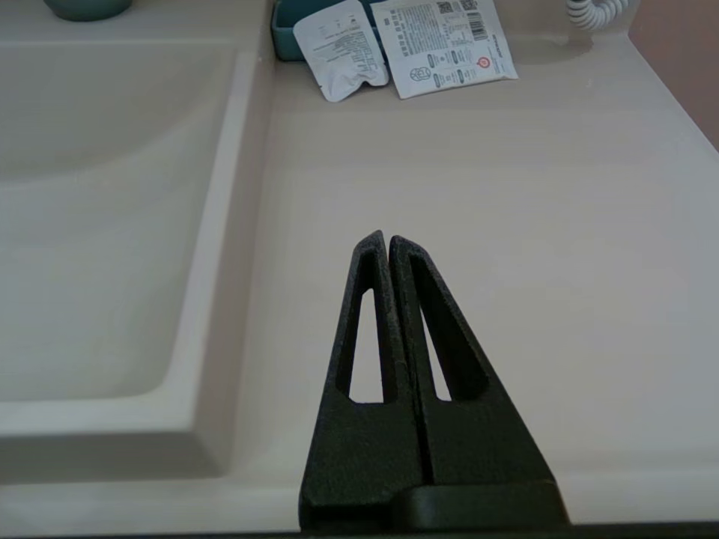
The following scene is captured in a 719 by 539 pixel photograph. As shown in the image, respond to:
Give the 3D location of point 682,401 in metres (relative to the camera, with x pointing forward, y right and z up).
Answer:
(0.257, 0.174, -0.071)

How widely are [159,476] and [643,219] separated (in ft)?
1.137

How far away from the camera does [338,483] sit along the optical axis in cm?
6.7

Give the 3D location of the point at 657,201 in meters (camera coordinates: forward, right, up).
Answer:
(0.350, 0.218, 0.050)

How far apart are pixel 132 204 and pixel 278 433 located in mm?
258

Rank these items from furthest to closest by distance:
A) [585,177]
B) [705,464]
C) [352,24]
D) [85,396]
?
[352,24], [585,177], [85,396], [705,464]

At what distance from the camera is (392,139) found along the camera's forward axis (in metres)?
0.393

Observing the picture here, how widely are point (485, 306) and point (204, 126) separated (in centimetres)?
27.8

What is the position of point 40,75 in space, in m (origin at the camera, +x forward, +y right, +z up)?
(0.393, -0.266, 0.162)

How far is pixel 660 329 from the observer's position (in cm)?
28.4

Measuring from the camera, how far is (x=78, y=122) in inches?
16.35

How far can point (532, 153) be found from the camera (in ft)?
1.252

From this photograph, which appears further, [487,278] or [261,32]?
[261,32]

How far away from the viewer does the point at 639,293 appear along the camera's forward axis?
30.0 cm

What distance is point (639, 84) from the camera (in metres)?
0.441

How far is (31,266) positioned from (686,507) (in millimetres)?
461

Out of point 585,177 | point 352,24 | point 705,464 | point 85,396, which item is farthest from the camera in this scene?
point 352,24

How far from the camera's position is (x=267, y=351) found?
0.278 meters

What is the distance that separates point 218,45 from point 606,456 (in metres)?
0.393

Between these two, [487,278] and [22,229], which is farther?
[22,229]

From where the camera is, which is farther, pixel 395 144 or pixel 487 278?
pixel 395 144

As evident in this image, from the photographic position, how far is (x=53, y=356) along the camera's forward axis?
1.062ft

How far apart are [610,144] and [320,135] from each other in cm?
23.6
